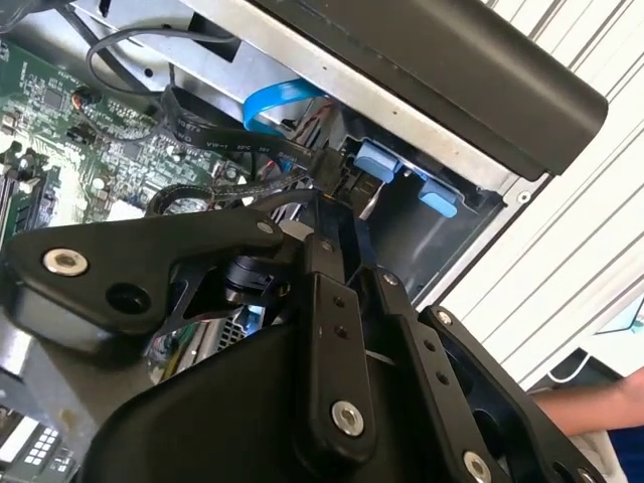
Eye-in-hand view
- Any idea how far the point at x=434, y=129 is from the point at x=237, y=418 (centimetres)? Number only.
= 11.5
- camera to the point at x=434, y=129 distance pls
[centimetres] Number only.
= 14.0
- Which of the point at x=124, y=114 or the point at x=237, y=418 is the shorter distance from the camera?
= point at x=237, y=418
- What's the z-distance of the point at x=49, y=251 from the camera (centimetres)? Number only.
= 6.9
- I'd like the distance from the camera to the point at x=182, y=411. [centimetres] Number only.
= 6.1
